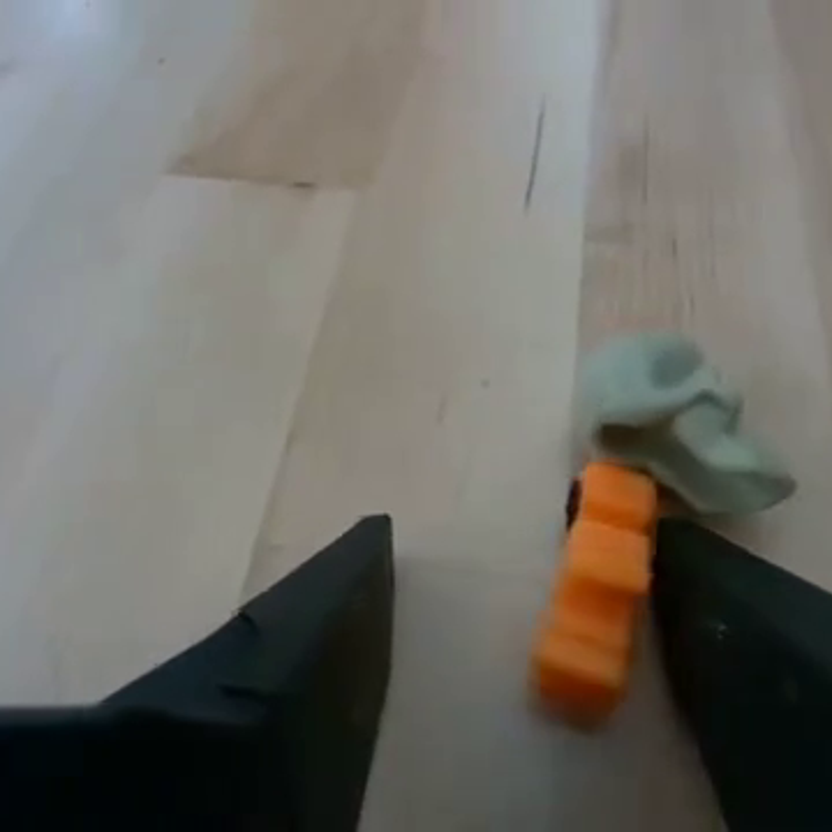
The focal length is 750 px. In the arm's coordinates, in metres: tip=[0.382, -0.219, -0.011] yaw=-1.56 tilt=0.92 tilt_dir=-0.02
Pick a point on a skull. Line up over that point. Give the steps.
Skull: pixel (682, 428)
Spot straight below the gripper: (528, 553)
Error right in the picture ~ 0.019 m
Error up in the picture ~ 0.011 m
Picture right, in the arm's axes = (cos(yaw), sin(yaw)) = (cos(-1.56), sin(-1.56)) = (0.011, -1.000)
Picture up, in the arm's axes = (-sin(yaw), cos(yaw)) = (1.000, 0.011)
Move = error right * picture right + error up * picture up = 0.019 * (0.011, -1.000) + 0.011 * (1.000, 0.011) = (0.011, -0.019) m
Goal = tip + move = (0.382, -0.219) + (0.011, -0.019) = (0.393, -0.238) m
Distance to move = sqrt(0.011**2 + (-0.019)**2) = 0.022 m
Lined up already (within 0.02 m)? 0.022 >= 0.02, so no
